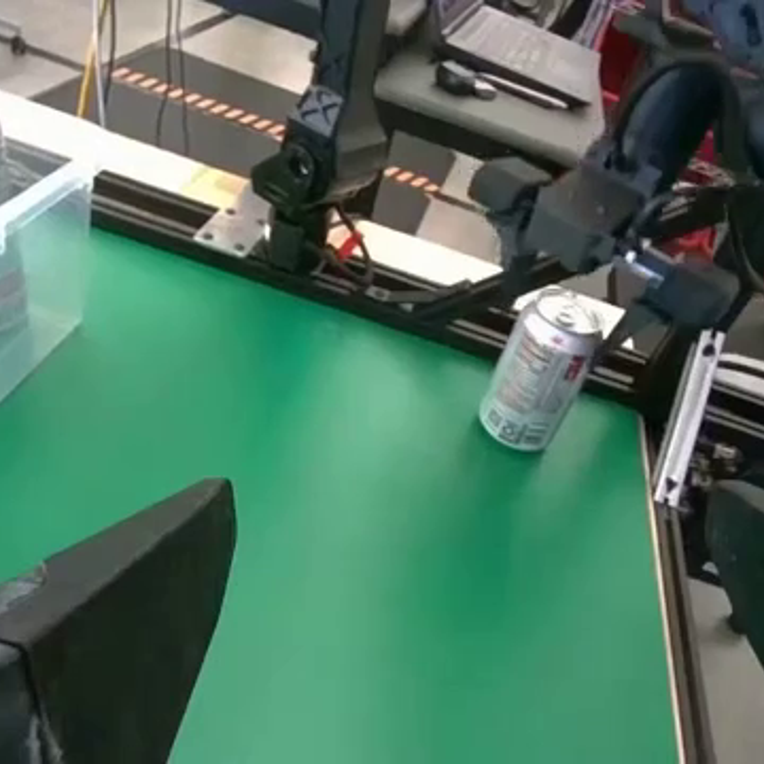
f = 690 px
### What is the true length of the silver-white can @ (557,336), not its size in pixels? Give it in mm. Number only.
127

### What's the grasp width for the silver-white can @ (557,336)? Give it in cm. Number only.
6.2

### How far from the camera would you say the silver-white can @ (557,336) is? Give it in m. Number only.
0.497

